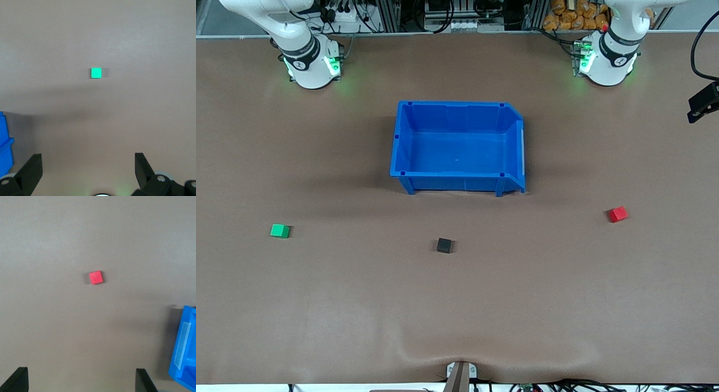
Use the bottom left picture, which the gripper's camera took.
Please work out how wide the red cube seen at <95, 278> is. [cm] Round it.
4 cm
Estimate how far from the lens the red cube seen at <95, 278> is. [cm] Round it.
It's about 56 cm away.
